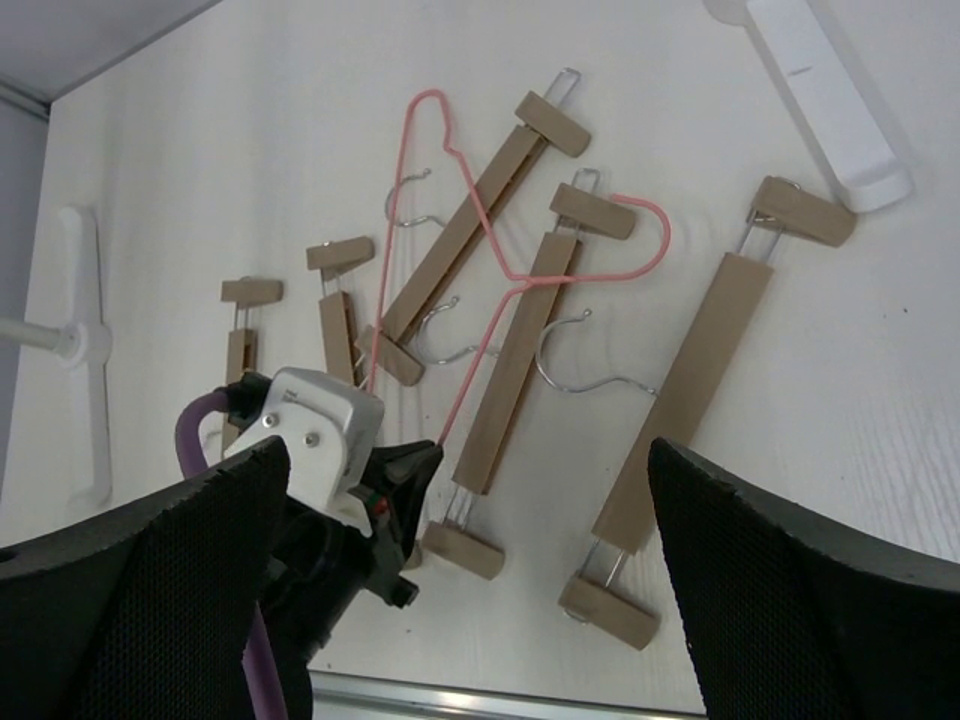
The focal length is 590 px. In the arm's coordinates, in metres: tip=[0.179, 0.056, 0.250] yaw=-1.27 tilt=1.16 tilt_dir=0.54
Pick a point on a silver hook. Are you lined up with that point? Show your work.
Silver hook: pixel (417, 176)
Spot straight below the gripper: (656, 480)
Error right in the picture ≈ -0.177 m
Error up in the picture ≈ 0.252 m
Picture right, in the arm's axes = (cos(yaw), sin(yaw)) = (cos(-1.27), sin(-1.27)) = (0.296, -0.955)
Picture up, in the arm's axes = (-sin(yaw), cos(yaw)) = (0.955, 0.296)
Move = error right · picture right + error up · picture up = -0.177 · (0.296, -0.955) + 0.252 · (0.955, 0.296) = (0.188, 0.244) m
New position = tip + move = (0.179, 0.056) + (0.188, 0.244) = (0.367, 0.300) m
Distance to move = √(0.188² + 0.244²) = 0.308 m
Lined up (within 0.02 m)? 0.308 ≥ 0.02, so no
